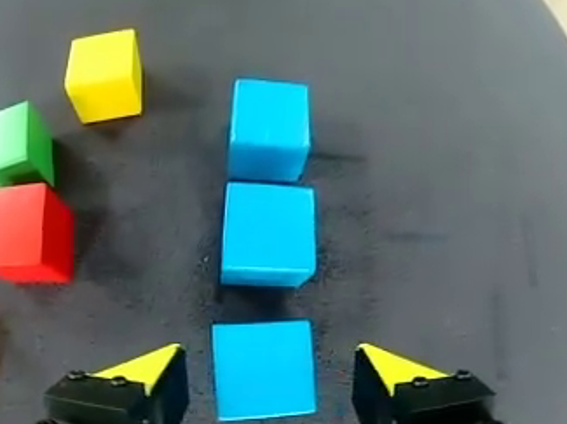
Operator: What's the z-distance of the point at (39, 318) from the camera (millimetres)? Roughly is fine.
Robot: 120
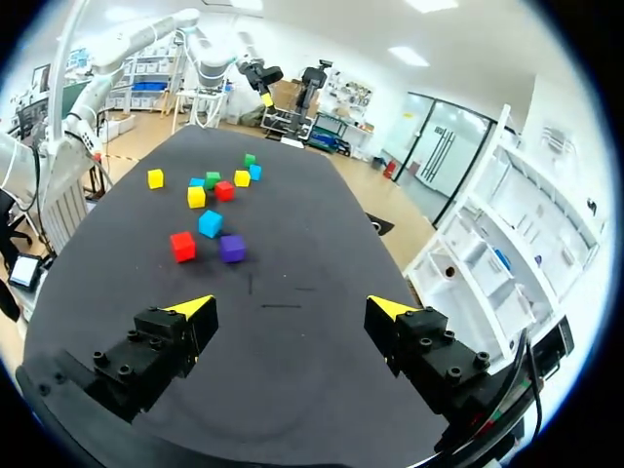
Operator: What's the z-distance of the point at (401, 358) from the camera (millimetres)? Roughly is fine.
Robot: 64
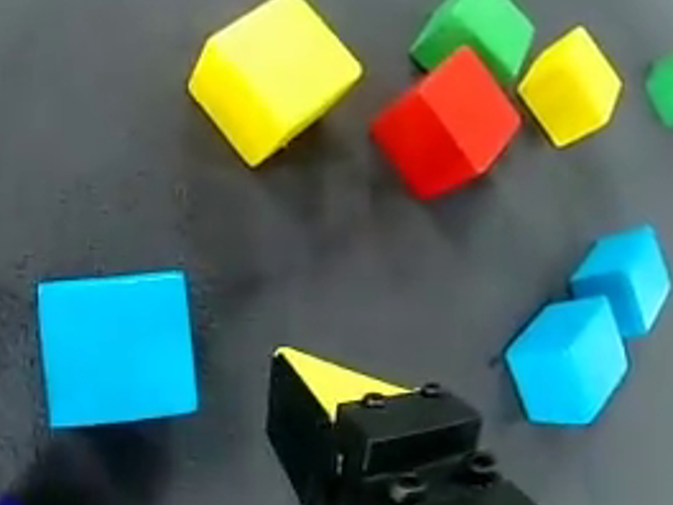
Operator: What's the z-distance of the point at (3, 297) from the camera (millimetres)? Roughly is fine.
Robot: 113
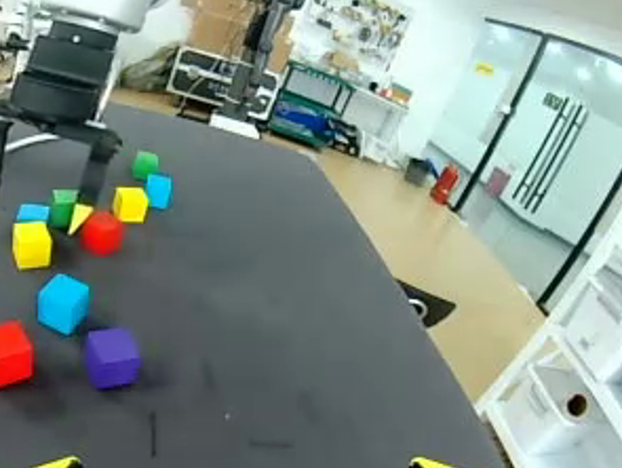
Operator: What's the z-distance of the point at (249, 466) from the camera (millimetres)? Roughly is fine.
Robot: 265
